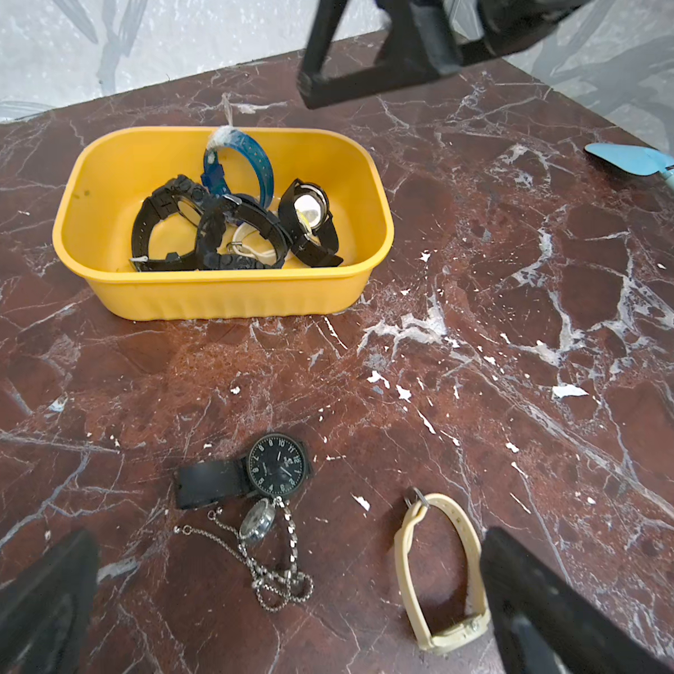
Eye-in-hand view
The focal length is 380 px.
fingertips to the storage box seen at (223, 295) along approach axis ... 8 in
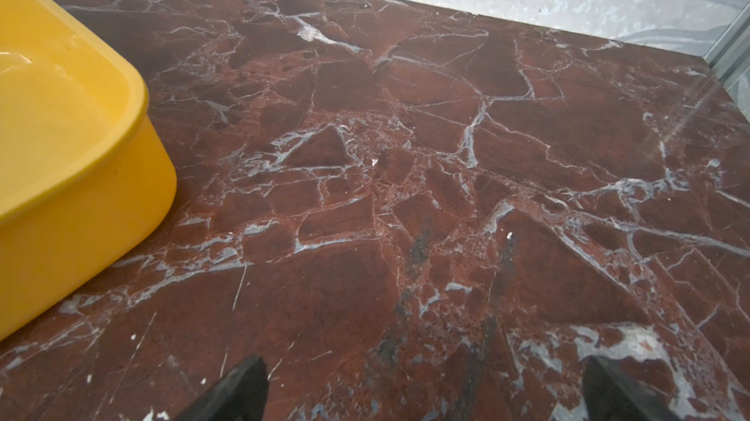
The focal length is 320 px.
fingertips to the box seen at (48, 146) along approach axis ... 5 in
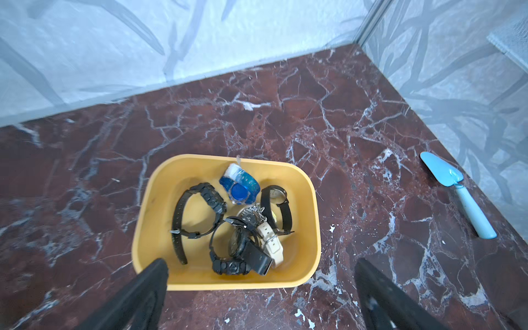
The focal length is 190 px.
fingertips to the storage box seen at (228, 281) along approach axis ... 3 in
